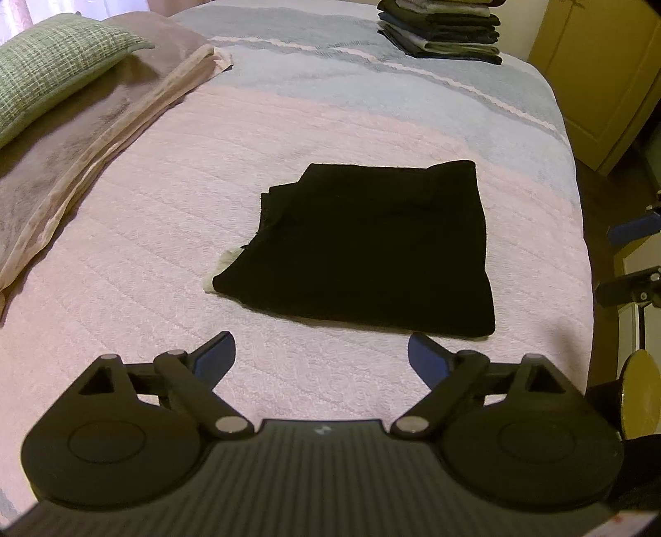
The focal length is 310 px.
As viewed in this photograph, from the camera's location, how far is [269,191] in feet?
1.371

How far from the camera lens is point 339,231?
382 millimetres

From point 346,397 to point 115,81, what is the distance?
632 millimetres

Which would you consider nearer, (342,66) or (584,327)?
(584,327)

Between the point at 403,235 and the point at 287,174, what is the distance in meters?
0.193

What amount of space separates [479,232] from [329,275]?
0.213 meters

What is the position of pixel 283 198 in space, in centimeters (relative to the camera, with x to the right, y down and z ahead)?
(-5.7, -9.7, 40.8)

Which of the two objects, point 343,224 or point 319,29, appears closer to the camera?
point 343,224

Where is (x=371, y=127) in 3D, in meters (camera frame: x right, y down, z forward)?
(0.081, -0.252, 0.498)

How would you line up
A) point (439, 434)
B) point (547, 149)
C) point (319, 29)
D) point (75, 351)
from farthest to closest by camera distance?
point (319, 29) → point (547, 149) → point (75, 351) → point (439, 434)

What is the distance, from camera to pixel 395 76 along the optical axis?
0.595m

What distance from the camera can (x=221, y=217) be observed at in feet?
1.327

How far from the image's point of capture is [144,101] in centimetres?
44.1

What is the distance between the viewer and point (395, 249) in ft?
1.227

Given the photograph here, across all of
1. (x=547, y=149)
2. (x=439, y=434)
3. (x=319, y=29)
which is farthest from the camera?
(x=319, y=29)

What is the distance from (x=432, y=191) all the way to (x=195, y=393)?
402 millimetres

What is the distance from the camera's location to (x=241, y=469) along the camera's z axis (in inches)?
1.98

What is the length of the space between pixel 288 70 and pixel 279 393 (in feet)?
2.152

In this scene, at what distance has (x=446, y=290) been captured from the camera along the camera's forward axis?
1.148ft

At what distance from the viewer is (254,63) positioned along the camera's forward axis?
2.005ft

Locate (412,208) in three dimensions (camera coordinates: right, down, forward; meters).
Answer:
(0.118, -0.083, 0.399)

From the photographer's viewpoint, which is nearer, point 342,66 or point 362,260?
point 362,260

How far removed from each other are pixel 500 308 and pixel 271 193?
34.4cm
